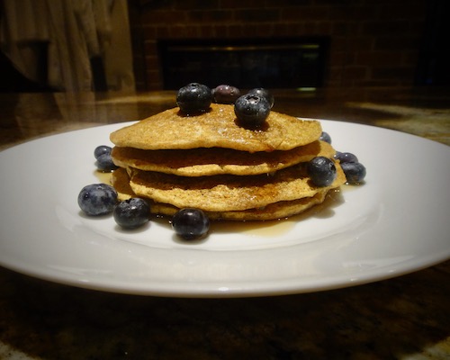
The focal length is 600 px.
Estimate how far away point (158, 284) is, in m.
0.20
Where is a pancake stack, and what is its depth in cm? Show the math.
Position in the image: (221, 165)
Opposite edges: (113, 159), (342, 172)
Size in pixels = √((342 − 113)² + (172 − 159)²) = 229 px
Real size ≈ 10.9 cm
Depth = focal length × real size ÷ size in pixels = 600 × 10.9 ÷ 229 = 28.6 cm
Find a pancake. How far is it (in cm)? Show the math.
Position in the image: (218, 160)
Opposite edges: (115, 162), (333, 153)
Size in pixels = √((333 − 115)² + (162 − 153)²) = 218 px
Real size ≈ 10.4 cm
Depth = focal length × real size ÷ size in pixels = 600 × 10.4 ÷ 218 = 28.6 cm
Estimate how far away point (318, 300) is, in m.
0.23
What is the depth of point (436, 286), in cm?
23.0
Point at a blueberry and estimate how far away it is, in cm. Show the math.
Position in the image: (97, 199)
Opposite edges: (78, 202), (116, 196)
Size in pixels = √((116 − 78)² + (202 − 196)²) = 38 px
Real size ≈ 1.7 cm
Depth = focal length × real size ÷ size in pixels = 600 × 1.7 ÷ 38 = 26.8 cm
